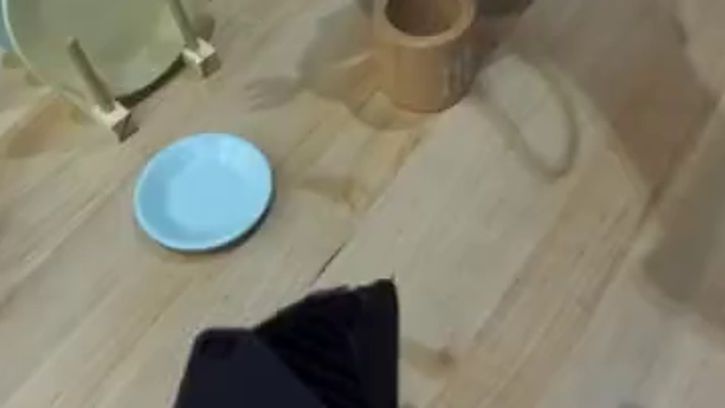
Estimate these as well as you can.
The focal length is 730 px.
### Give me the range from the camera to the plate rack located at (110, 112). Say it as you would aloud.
Forty-six centimetres

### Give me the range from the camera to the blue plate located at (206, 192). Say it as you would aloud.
Forty-four centimetres

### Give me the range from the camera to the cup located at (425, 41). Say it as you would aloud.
Forty-one centimetres

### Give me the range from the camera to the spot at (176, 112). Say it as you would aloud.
Forty-eight centimetres

